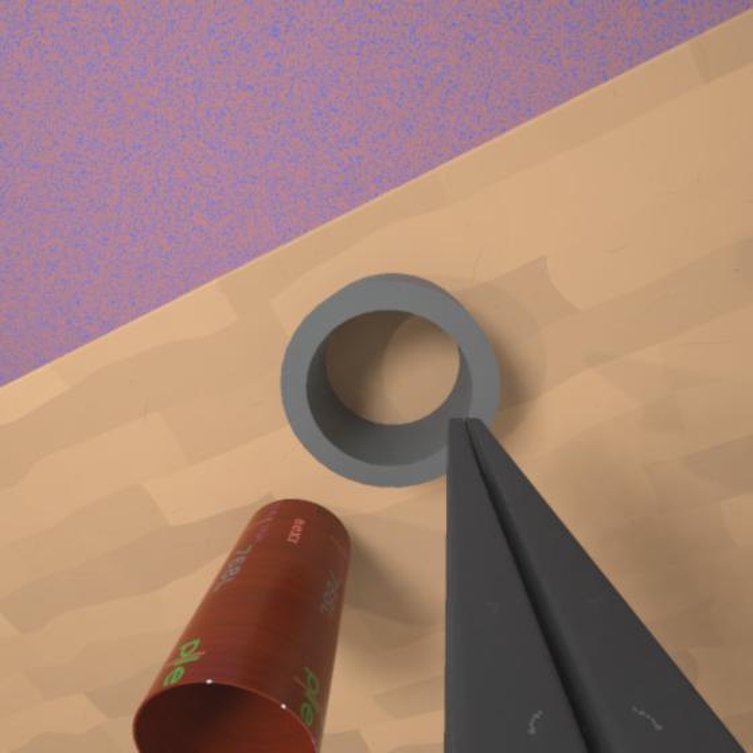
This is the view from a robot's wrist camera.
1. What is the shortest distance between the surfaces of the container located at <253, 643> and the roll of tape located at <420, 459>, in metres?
Approximately 0.056 m.
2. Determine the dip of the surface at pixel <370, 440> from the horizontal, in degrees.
Approximately 90°.
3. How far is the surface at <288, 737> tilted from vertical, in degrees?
Approximately 1°.
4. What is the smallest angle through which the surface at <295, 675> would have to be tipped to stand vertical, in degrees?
Approximately 0°.
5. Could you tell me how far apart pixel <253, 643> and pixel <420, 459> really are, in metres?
Approximately 0.104 m.
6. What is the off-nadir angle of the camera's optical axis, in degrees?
Approximately 19°.
